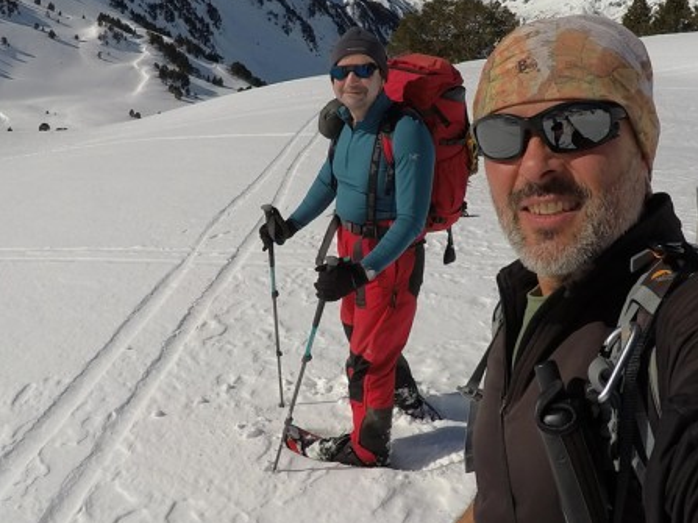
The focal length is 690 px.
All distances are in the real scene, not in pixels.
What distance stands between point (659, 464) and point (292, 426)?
329 centimetres

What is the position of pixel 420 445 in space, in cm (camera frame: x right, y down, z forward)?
(44, 112, 425)

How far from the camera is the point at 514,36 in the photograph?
2076mm

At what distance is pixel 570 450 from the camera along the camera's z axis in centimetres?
131

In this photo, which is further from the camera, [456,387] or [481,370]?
[456,387]

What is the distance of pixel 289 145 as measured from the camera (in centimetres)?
1427

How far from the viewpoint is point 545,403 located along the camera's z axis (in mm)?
1315

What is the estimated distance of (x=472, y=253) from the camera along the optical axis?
23.9 feet

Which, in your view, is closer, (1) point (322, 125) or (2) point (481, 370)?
(2) point (481, 370)

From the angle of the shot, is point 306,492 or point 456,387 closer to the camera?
point 306,492

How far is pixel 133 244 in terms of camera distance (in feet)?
26.7

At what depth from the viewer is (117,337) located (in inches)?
224

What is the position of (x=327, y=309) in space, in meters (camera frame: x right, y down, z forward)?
(-0.18, 0.41, 5.95)

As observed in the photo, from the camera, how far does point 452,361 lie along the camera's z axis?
518 cm

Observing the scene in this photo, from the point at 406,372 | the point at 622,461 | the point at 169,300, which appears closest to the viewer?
the point at 622,461

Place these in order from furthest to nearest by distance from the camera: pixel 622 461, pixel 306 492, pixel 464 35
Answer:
pixel 464 35 → pixel 306 492 → pixel 622 461

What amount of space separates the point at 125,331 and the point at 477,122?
180 inches

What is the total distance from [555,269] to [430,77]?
2.55m

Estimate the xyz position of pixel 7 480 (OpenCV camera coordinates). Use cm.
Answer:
(-191, 122, 396)

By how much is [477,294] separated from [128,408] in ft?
10.4

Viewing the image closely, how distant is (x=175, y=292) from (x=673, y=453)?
589 cm

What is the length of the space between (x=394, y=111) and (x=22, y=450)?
2976mm

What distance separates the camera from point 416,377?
4994 mm
